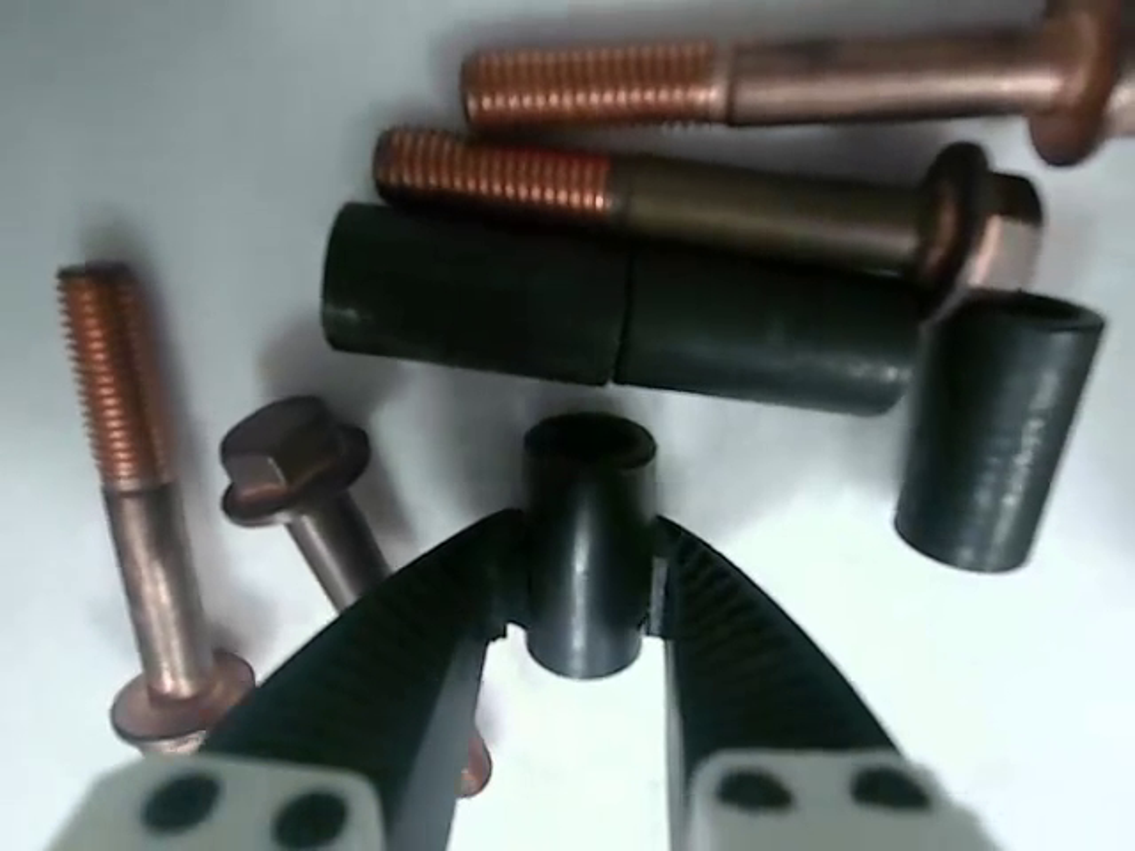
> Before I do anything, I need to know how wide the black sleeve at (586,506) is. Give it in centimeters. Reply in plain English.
A gripper closing on the black sleeve at (586,506) needs an opening of about 1.7 centimeters.
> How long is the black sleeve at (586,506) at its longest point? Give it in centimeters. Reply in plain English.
Judging from the image, the black sleeve at (586,506) is about 3.8 centimeters long.
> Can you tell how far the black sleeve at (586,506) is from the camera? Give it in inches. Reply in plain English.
From where the picture was taken, the black sleeve at (586,506) is about 4.1 inches away.
